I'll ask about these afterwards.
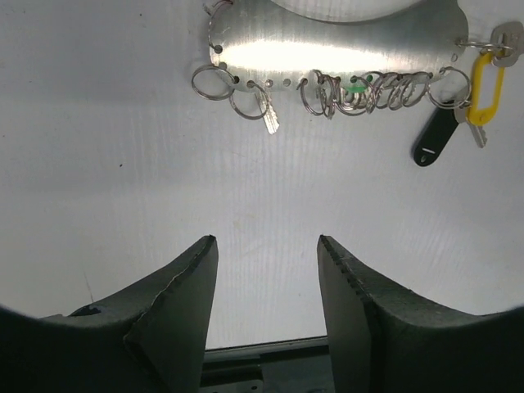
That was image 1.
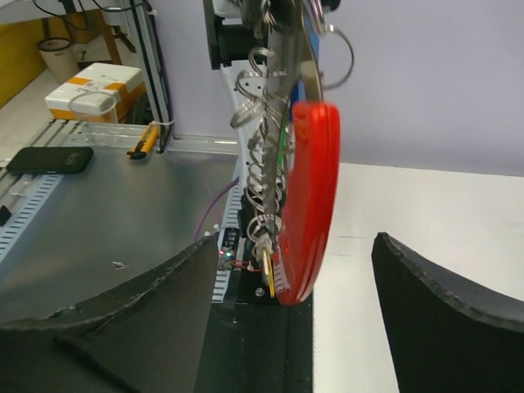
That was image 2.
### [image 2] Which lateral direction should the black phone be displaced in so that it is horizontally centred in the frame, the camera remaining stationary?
right

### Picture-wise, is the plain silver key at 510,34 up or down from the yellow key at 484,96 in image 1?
up

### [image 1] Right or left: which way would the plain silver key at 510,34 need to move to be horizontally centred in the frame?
left

